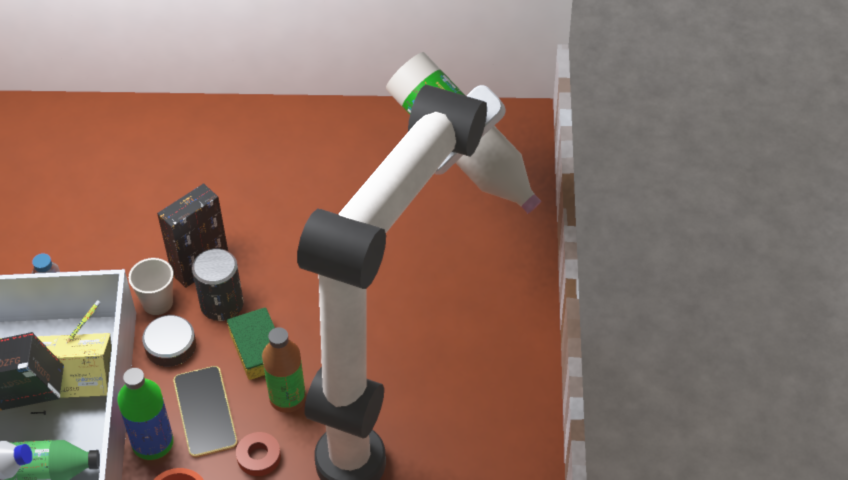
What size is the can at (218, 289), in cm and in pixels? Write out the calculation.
Physical span ~ 12.4 cm
Opposite edges: (211, 250), (225, 320)
Apparent span = sqrt((225 - 211)**2 + (320 - 250)**2) = 71 px
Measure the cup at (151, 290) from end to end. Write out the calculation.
Physical span ~ 9.2 cm
Opposite edges: (151, 258), (151, 313)
Apparent span = 313 - 258 = 55 px
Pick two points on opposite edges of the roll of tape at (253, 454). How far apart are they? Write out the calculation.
Physical span ~ 6.9 cm
Opposite edges: (236, 454), (280, 454)
Apparent span = 280 - 236 = 44 px
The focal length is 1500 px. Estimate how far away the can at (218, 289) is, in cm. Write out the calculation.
Distance from the camera = focal length * physical span / apparent span = 1500 * 12.4 / 71 = 262.0 cm
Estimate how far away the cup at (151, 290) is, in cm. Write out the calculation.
Distance from the camera = focal length * physical span / apparent span = 1500 * 9.2 / 55 = 250.9 cm
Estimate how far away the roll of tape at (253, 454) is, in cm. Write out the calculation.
Distance from the camera = focal length * physical span / apparent span = 1500 * 6.9 / 44 = 235.2 cm
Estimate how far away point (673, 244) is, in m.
3.636
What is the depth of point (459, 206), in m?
2.681
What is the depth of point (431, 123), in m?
2.128
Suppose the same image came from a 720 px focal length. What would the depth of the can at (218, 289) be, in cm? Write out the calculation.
Distance from the camera = focal length * physical span / apparent span = 720 * 12.4 / 71 = 125.7 cm
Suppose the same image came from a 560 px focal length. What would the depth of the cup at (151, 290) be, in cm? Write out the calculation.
Distance from the camera = focal length * physical span / apparent span = 560 * 9.2 / 55 = 93.7 cm
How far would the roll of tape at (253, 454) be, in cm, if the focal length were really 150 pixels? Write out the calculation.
Distance from the camera = focal length * physical span / apparent span = 150 * 6.9 / 44 = 23.5 cm
